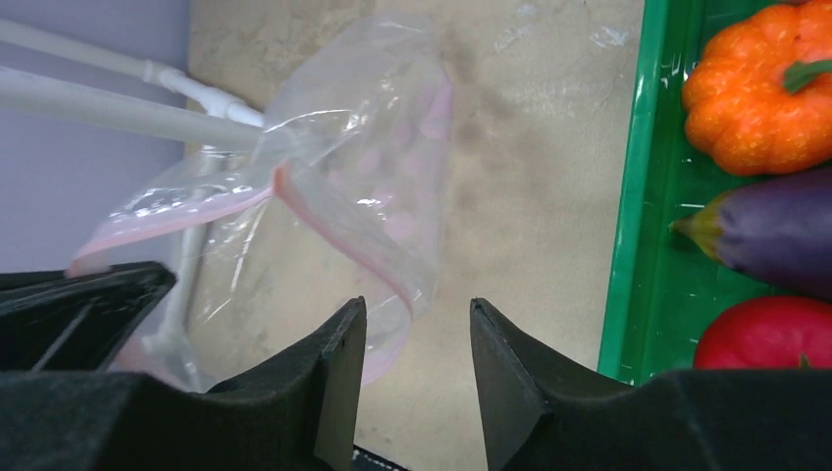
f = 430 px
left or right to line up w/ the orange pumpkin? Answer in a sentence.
The side of the gripper that the orange pumpkin is on is the right.
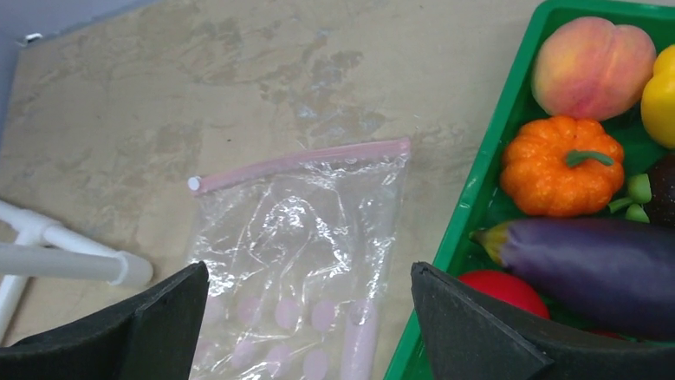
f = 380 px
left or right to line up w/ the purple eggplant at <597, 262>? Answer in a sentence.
The side of the gripper that the purple eggplant at <597, 262> is on is the right.
